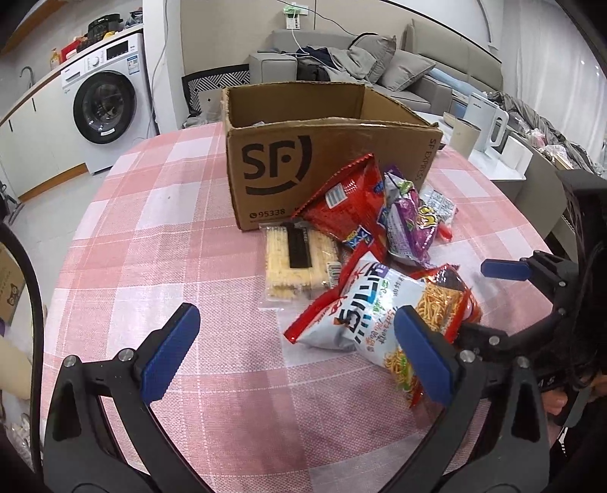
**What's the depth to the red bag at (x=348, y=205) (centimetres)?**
About 17.1 cm from the camera.

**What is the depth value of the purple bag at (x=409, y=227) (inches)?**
Roughly 6.5 in.

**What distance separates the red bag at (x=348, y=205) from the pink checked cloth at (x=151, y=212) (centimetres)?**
21.6 cm or so.

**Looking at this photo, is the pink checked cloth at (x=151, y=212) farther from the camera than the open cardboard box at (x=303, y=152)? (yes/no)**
Yes

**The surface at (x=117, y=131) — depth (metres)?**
Approximately 0.975 m.

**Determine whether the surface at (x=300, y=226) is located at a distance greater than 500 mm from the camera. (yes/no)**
No

